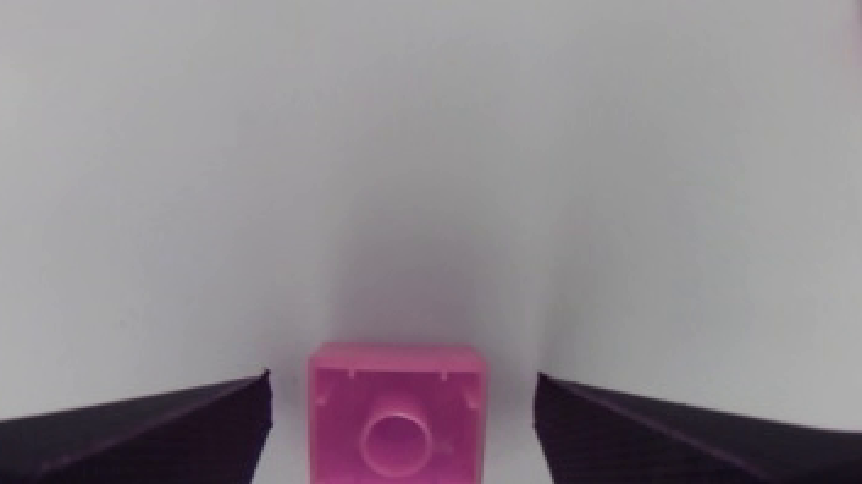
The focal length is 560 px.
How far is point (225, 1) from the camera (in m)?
0.117
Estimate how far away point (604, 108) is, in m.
0.118
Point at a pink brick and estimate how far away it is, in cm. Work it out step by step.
Position in the image: (396, 397)
Edge pixels: (311, 432), (482, 432)
Span in the image = 482 − 311 = 171 px
True span ≈ 3.2 cm
Distance from the camera = focal length × true span ÷ span in the image = 560 × 3.2 ÷ 171 = 10.5 cm
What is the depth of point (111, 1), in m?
0.116
